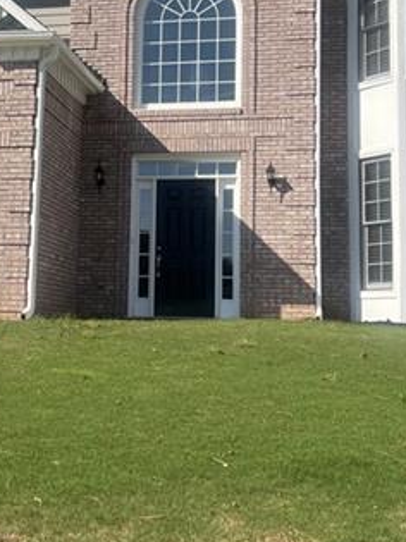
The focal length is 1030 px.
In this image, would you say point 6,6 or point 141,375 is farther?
point 6,6

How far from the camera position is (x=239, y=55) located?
16323 millimetres

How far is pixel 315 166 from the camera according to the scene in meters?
15.9

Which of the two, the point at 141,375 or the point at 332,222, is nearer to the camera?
the point at 141,375

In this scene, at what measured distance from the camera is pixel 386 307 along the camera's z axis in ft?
51.6

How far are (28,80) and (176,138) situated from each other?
3109mm

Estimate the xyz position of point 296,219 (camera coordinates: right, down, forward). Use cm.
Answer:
(141, -80, 1585)

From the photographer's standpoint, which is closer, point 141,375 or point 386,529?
point 386,529

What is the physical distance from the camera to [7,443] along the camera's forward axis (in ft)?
22.7

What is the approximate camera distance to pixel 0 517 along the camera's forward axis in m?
5.56

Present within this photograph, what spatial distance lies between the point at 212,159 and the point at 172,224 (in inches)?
47.6

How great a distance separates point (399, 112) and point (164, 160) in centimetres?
372

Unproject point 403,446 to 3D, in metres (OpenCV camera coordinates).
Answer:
(1.31, 1.14, 7.10)

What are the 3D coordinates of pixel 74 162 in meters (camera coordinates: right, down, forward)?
(-2.00, -1.69, 15.97)

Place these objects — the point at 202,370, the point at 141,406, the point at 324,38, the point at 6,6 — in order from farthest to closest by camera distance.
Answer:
the point at 324,38
the point at 6,6
the point at 202,370
the point at 141,406

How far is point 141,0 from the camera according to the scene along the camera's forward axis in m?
16.7

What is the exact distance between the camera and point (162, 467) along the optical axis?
6437mm

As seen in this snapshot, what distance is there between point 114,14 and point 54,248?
4.32m

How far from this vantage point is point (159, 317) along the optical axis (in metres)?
16.1

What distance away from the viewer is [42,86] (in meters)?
14.0

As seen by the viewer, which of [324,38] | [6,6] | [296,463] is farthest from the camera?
[324,38]

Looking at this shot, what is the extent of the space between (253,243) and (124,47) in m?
3.85

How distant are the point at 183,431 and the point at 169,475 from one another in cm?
102
